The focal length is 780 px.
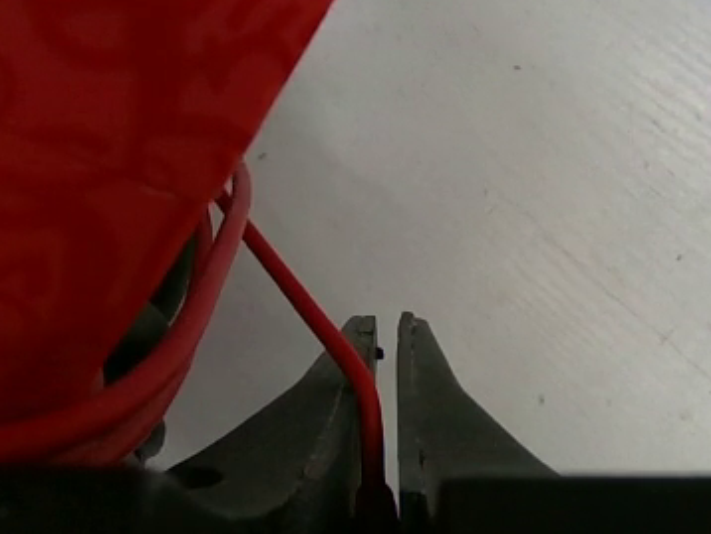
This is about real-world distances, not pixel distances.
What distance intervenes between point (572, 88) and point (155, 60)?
6.38 inches

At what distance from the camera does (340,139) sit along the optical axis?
0.21 m

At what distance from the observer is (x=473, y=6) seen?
0.21m

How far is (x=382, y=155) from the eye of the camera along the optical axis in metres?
0.20

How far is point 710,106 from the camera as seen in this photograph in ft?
0.63

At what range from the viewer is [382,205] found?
0.661ft

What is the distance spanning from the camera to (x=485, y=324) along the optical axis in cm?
19.3

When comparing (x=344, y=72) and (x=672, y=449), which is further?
(x=344, y=72)

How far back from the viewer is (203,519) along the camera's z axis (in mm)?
36

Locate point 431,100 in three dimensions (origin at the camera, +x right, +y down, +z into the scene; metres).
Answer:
(0.020, -0.044, 0.204)

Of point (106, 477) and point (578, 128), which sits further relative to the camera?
point (578, 128)

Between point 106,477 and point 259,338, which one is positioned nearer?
point 106,477

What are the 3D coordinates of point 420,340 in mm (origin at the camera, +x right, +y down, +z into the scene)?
(11, 12, 130)

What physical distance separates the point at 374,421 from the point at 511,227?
10.6 centimetres

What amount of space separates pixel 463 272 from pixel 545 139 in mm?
41

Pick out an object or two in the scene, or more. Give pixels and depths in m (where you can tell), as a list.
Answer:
- thin red cable [306, 310]
- headband [26, 62]: 0.053 m

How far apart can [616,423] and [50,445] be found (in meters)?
0.14

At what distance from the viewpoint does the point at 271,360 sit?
7.86 inches
